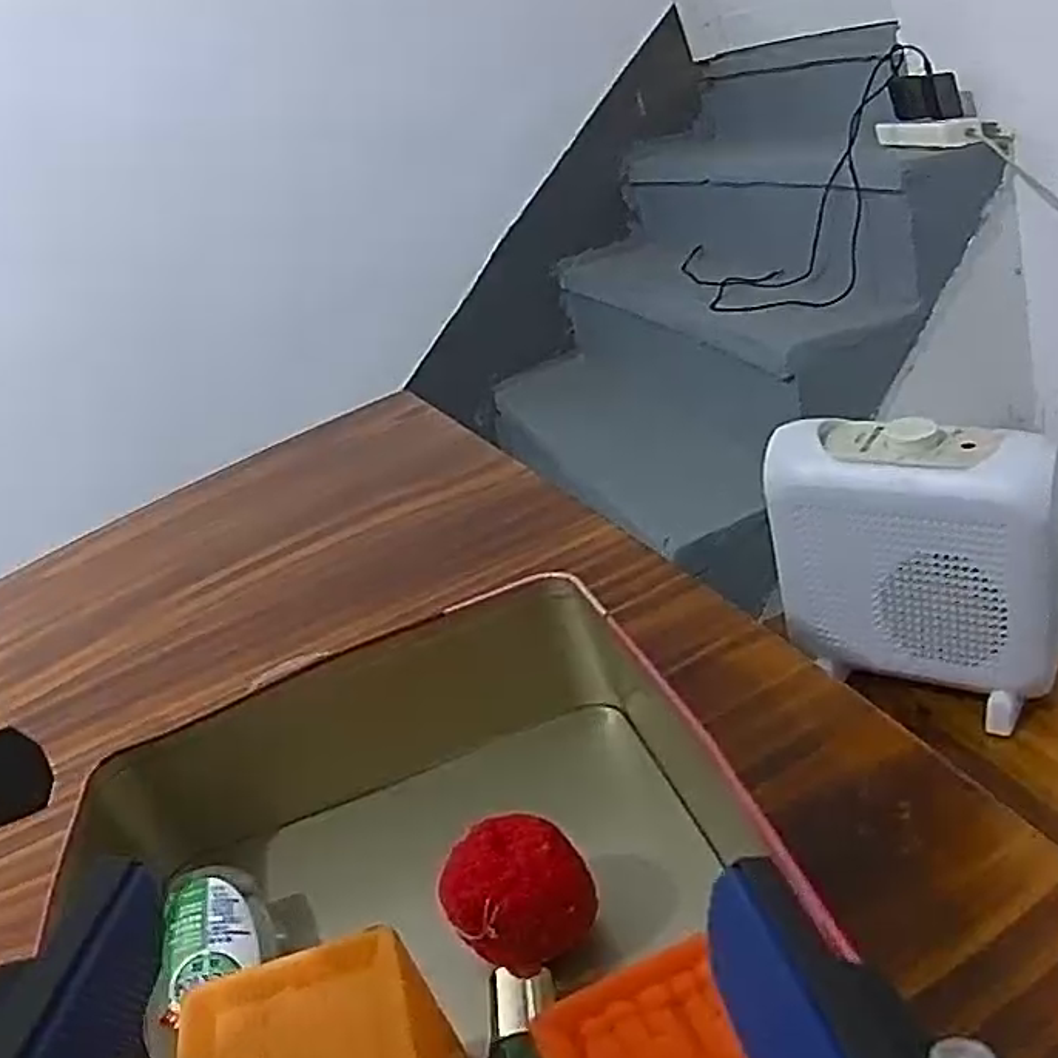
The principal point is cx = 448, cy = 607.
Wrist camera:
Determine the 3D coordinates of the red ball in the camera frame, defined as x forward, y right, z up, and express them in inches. (8.9, 0.8, -2.6)
